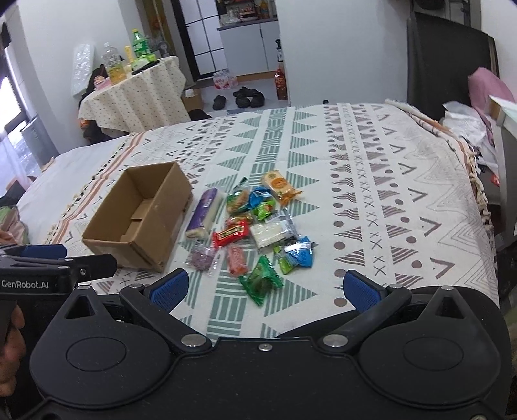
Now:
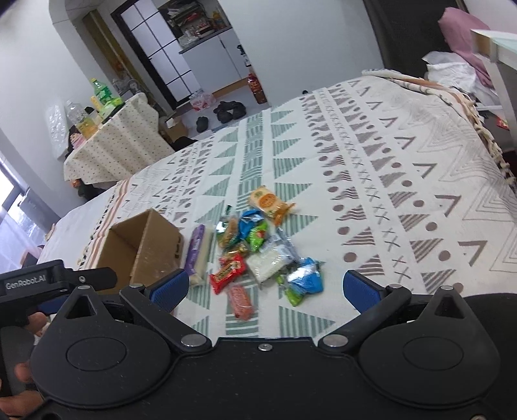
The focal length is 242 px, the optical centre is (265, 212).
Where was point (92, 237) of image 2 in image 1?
[94, 178]
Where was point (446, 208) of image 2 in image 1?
[427, 230]
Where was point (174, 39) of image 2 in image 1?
[216, 15]
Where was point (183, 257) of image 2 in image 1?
[188, 214]
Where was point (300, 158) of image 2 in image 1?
[313, 157]
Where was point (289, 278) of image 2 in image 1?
[286, 249]
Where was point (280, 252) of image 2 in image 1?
[282, 226]
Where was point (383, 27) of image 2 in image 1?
[417, 67]
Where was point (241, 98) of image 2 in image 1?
[263, 89]
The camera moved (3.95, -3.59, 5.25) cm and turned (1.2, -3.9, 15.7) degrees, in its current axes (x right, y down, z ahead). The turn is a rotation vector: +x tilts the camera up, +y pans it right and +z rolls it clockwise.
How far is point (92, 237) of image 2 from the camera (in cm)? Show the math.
In image 1: (94, 178)
Lens distortion: too large to triangulate
Estimated depth ~ 71.1 cm
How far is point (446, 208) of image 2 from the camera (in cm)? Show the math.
In image 1: (427, 230)
Lens distortion: too large to triangulate
Estimated depth ~ 26.7 cm
